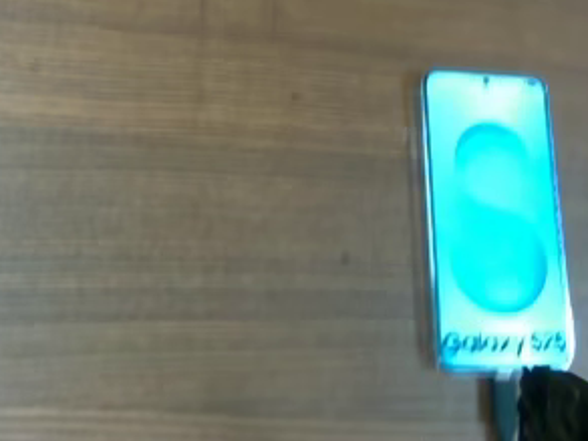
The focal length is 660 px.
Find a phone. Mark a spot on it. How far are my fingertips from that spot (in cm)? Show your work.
Where the fingertips would meet: at (222, 400), depth: about 9.5 cm
Phone: at (494, 226), depth: about 31.8 cm
Ahead = object depth - fingertip depth = 31.8 - 9.5 = 22.3 cm
Right of the fingertips: about 13.1 cm
Down from the fingertips: about -0.6 cm
Total distance = sqrt(ahead^2 + right^2 + down^2) = sqrt(22.3^2 + 13.1^2 + (-0.6)^2) = 25.9 cm
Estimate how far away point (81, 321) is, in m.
0.276
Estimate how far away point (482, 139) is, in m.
0.326
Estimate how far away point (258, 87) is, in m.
0.315
